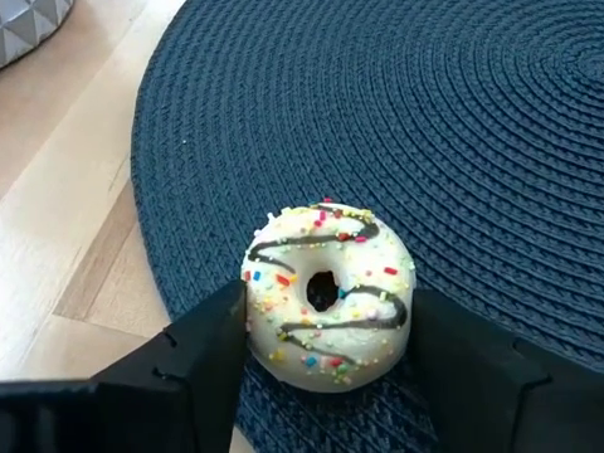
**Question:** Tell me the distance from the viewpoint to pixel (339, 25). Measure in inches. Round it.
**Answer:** 8 inches

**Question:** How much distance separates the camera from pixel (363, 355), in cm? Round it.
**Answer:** 9 centimetres

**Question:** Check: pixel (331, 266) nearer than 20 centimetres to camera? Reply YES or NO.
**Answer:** YES

